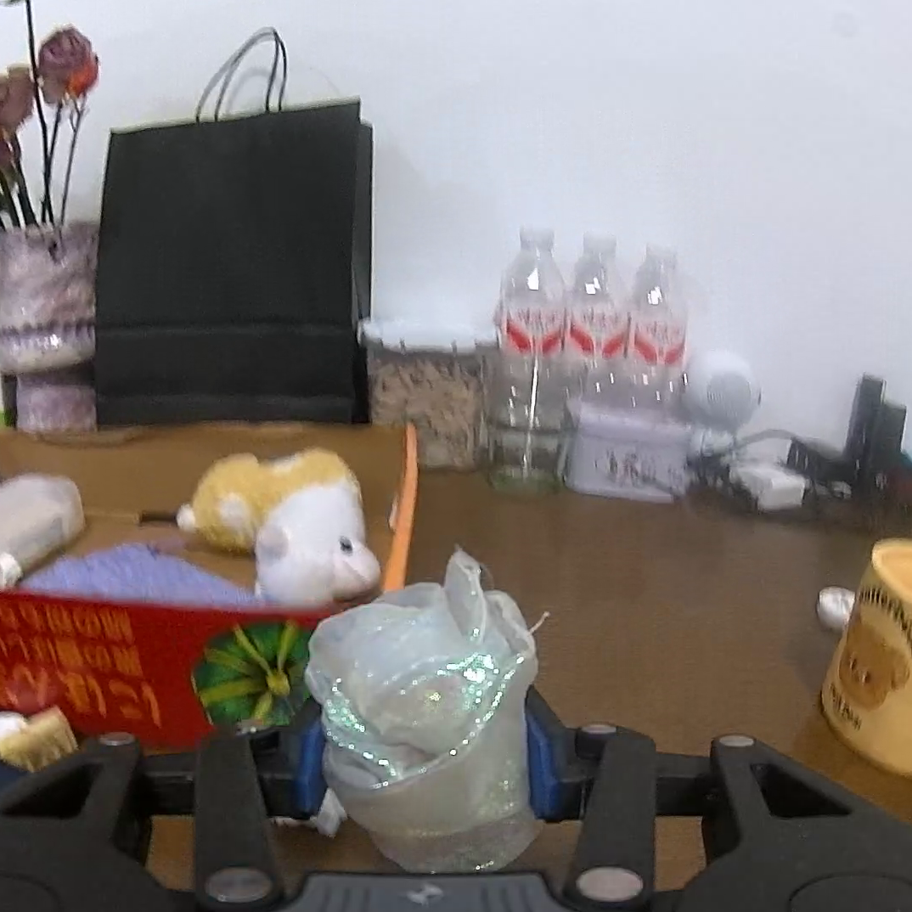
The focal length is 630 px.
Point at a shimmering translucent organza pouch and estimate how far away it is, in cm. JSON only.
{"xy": [420, 702], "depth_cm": 11.6}
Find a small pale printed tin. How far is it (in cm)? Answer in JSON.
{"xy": [629, 453], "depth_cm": 52.2}
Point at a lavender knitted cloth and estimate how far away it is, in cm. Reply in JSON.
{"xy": [130, 575], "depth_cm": 33.2}
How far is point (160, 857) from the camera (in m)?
0.177
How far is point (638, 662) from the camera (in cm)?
30.3
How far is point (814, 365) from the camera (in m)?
0.598
